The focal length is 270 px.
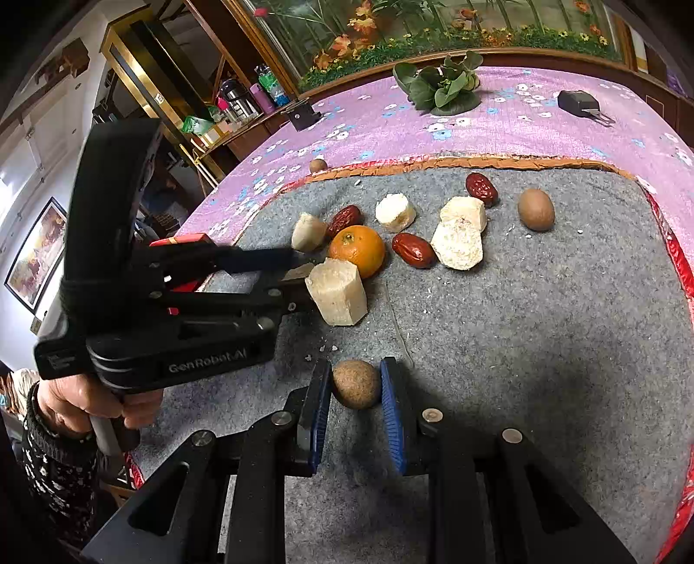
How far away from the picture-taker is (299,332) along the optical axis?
0.533 feet

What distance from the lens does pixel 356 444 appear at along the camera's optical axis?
110 millimetres

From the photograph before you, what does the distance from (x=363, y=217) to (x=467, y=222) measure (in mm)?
96

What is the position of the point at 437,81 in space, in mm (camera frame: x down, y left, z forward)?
(-306, -117, 270)

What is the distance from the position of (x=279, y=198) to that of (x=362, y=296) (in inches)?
7.85

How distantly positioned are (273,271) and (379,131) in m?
0.25

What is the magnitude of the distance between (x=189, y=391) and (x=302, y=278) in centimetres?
13.6

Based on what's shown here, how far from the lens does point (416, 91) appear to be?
0.27 meters

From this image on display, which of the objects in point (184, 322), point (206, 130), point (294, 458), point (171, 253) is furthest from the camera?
point (206, 130)

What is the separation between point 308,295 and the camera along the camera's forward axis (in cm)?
14.5

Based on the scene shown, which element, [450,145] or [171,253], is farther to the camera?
[450,145]

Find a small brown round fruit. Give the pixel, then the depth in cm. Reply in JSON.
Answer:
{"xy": [357, 384], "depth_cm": 10.6}

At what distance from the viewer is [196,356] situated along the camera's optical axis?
85 mm

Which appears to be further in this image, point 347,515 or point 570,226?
point 570,226

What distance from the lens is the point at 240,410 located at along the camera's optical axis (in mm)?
147

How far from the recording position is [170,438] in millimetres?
157

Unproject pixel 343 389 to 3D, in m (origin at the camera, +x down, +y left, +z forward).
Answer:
(0.038, 0.004, 0.107)

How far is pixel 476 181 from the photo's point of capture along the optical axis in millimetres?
150
